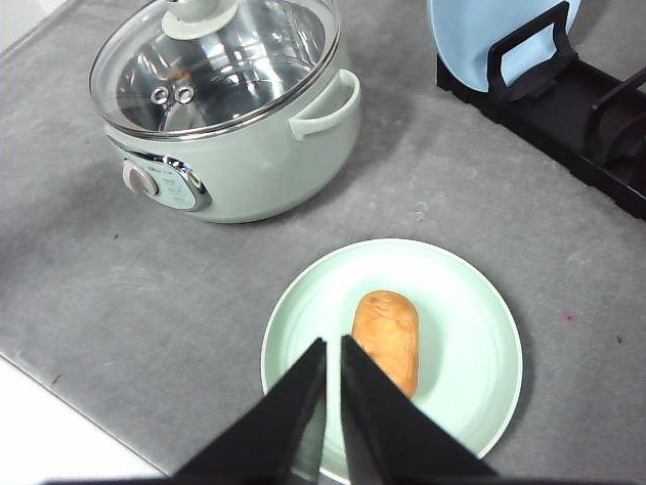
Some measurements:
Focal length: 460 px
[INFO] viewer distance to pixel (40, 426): 40.6 centimetres
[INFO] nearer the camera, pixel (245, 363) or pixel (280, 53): pixel (245, 363)
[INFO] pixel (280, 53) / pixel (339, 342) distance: 32.7 centimetres
